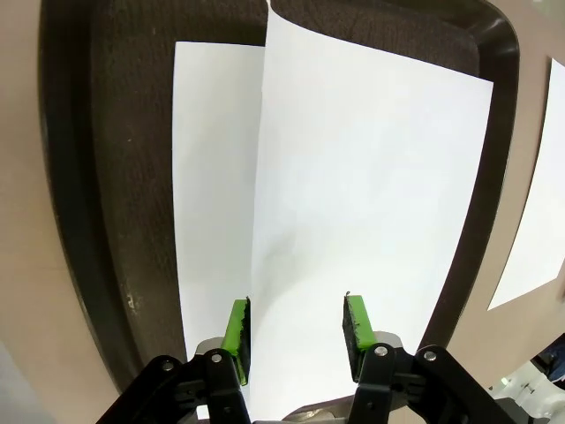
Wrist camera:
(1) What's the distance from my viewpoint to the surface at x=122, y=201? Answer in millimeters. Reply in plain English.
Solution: Along the camera's viewing axis, the surface at x=122, y=201 is 157 mm out.
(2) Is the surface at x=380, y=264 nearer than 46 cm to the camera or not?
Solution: Yep
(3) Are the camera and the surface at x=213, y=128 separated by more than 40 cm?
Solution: Nope
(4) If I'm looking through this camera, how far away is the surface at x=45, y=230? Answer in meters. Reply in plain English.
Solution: The distance between the lens and the surface at x=45, y=230 is 0.154 m.
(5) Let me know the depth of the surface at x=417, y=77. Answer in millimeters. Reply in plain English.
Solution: Looking through the camera, the surface at x=417, y=77 is about 175 mm away.
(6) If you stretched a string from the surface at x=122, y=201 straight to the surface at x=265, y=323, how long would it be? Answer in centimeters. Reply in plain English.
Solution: Measured in 3D, the distance from the surface at x=122, y=201 to the surface at x=265, y=323 is 12.4 cm.
